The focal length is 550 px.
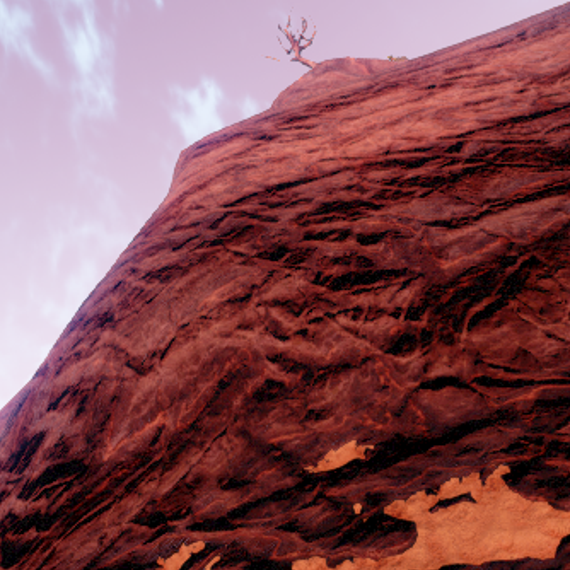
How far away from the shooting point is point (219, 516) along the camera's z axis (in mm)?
3129

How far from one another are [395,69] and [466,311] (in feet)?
31.7

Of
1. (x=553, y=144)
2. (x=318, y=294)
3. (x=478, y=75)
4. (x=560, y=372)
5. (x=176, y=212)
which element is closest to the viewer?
(x=560, y=372)

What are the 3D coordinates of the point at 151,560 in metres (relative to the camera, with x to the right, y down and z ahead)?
(-0.68, 1.42, 3.04)

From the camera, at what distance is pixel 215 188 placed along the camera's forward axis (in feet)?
26.5

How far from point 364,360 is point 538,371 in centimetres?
117

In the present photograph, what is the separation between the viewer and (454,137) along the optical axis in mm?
6592

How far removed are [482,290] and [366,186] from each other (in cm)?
267

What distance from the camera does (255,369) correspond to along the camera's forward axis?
4328 millimetres

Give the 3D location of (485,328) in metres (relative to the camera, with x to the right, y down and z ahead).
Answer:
(1.30, 0.27, 3.47)

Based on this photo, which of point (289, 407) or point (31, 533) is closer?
point (289, 407)

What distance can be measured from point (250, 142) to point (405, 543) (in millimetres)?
8283

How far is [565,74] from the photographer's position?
719 cm

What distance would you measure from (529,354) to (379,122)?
577cm

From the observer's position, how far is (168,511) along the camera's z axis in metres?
3.49

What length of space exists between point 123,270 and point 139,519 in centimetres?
401

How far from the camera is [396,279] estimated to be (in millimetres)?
4279

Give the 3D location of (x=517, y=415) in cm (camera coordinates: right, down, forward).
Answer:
(117, 64, 271)

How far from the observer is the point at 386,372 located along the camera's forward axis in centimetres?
356

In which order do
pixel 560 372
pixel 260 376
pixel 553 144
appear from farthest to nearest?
pixel 553 144 → pixel 260 376 → pixel 560 372

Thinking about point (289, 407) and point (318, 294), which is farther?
point (318, 294)

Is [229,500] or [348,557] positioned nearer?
[348,557]

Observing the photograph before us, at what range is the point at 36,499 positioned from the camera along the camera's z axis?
4710mm
